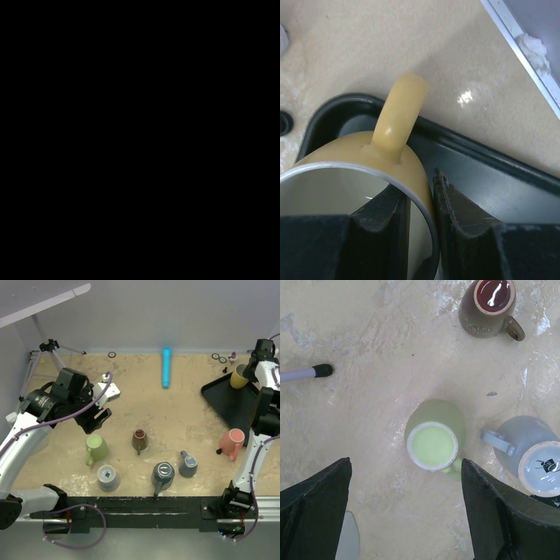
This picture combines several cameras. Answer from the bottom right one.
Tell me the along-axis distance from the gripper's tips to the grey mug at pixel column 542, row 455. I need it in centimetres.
7.6 centimetres
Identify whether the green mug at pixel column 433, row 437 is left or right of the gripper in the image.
Right
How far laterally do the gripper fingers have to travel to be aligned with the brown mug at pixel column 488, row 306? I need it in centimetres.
Right by 8.0 centimetres
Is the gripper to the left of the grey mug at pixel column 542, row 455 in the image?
Yes
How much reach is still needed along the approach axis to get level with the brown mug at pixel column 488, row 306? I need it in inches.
7.0 inches
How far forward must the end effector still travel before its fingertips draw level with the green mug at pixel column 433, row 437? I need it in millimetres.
90 millimetres
